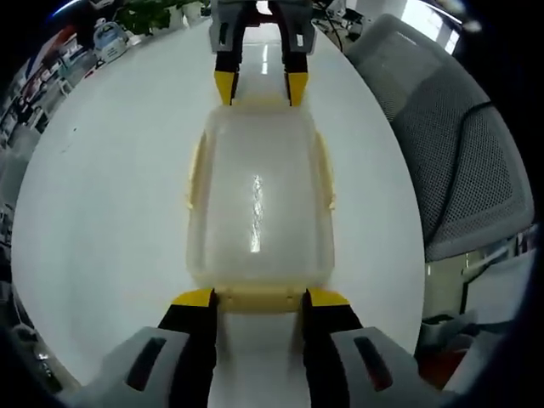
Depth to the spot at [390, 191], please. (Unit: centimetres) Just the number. 15.3
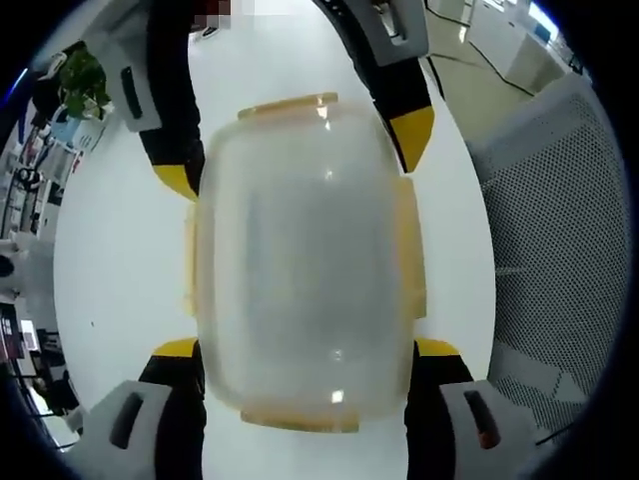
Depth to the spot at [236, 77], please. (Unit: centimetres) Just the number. 22.0
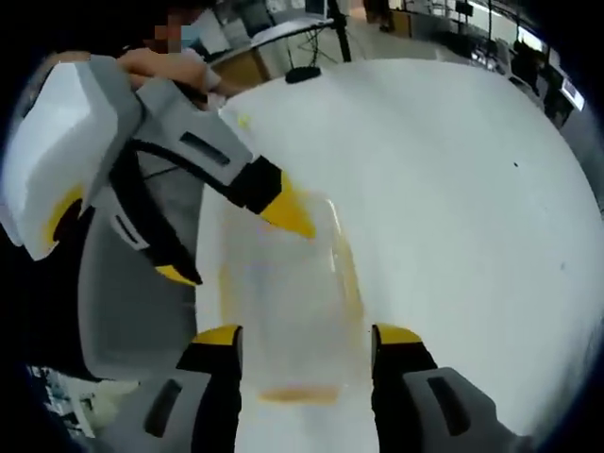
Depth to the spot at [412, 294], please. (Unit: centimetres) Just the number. 18.8
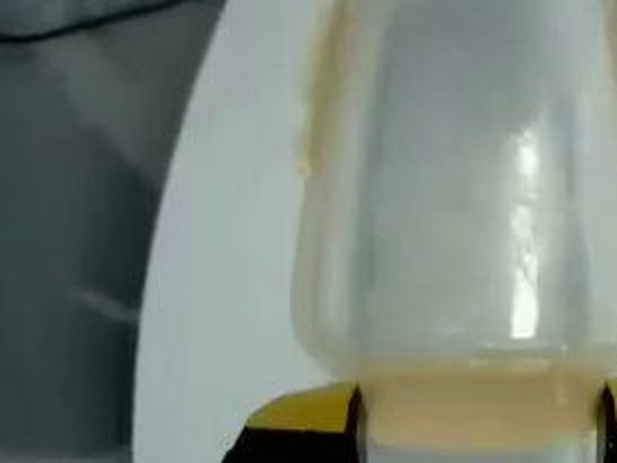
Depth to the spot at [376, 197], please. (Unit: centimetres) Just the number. 20.0
